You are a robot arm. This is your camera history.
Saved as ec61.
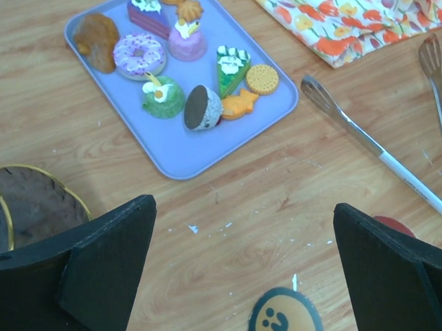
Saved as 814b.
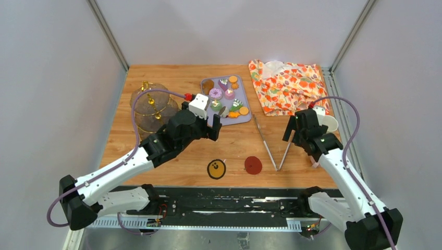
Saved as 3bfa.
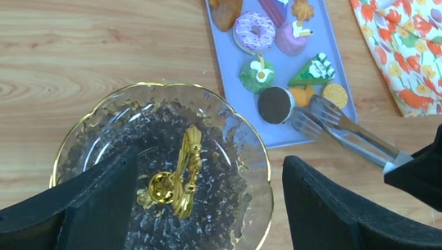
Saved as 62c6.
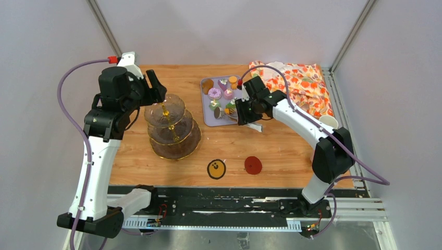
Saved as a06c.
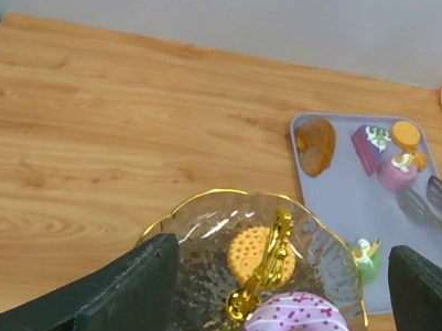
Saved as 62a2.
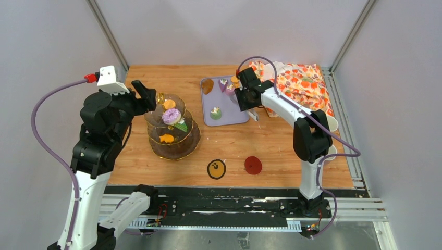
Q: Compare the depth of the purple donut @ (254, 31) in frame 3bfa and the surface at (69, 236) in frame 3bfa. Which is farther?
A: The purple donut @ (254, 31) in frame 3bfa
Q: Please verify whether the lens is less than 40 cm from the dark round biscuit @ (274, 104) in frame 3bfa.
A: No
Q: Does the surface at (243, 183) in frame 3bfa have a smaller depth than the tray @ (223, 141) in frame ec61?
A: Yes
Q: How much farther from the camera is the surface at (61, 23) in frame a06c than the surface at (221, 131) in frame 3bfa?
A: 47.9 cm
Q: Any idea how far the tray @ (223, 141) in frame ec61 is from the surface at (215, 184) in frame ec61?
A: Around 6.1 cm
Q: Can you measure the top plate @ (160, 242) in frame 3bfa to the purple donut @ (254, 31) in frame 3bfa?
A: Around 41.0 cm
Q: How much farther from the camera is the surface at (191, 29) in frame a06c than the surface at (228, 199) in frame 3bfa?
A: 47.8 cm
